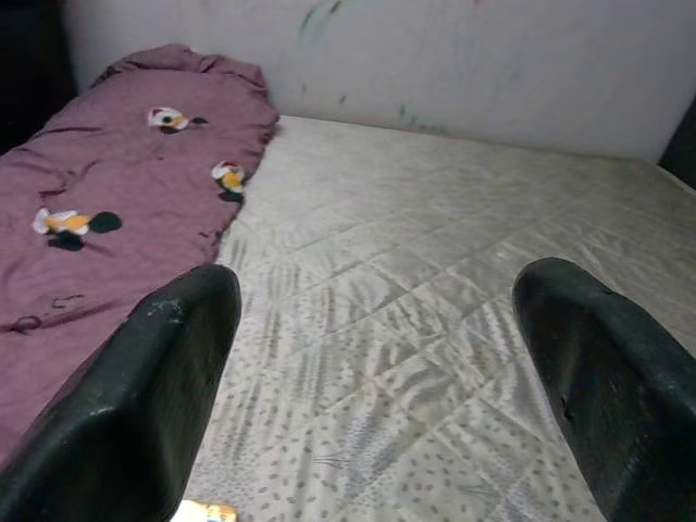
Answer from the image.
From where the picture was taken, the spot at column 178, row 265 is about 25.4 inches away.
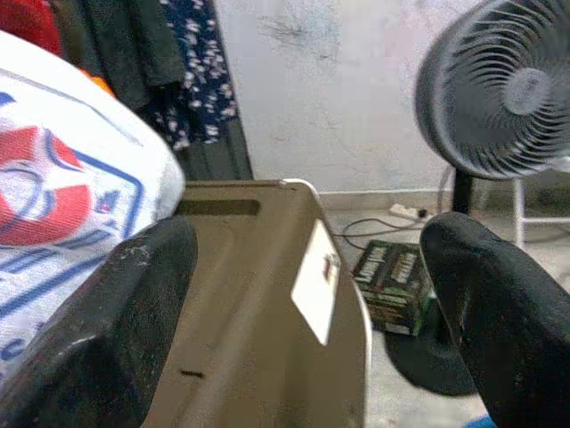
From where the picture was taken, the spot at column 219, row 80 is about 41.5 inches away.
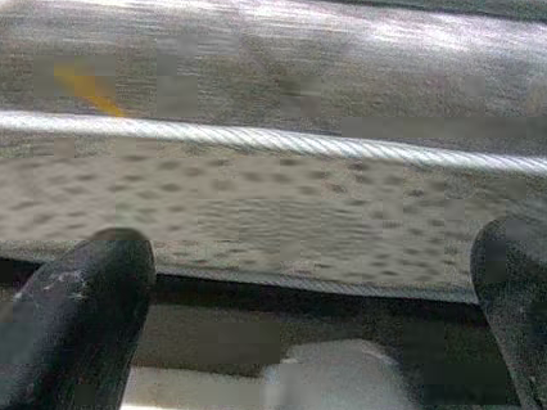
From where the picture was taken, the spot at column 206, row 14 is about 8.8 inches away.
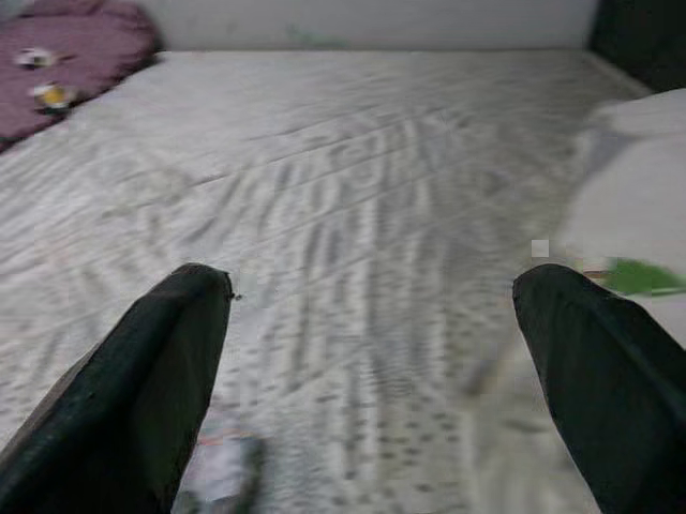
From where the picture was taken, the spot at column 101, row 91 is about 39.4 inches away.
